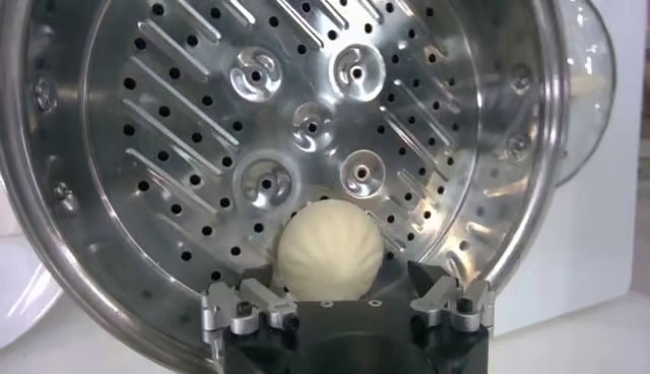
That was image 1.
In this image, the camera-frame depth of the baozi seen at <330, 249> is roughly 0.24 m.
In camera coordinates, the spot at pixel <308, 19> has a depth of 0.23 m.
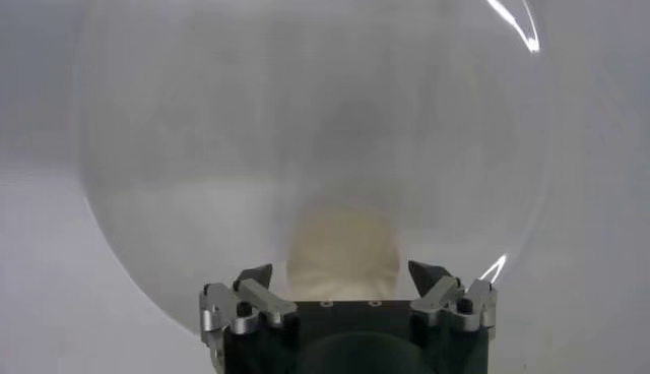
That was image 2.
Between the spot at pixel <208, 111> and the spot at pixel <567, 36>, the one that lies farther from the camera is the spot at pixel <567, 36>.
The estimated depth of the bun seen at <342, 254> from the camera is 0.24 m.
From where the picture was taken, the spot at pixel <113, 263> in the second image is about 0.22 m away.
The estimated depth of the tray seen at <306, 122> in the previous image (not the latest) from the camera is 0.24 m.
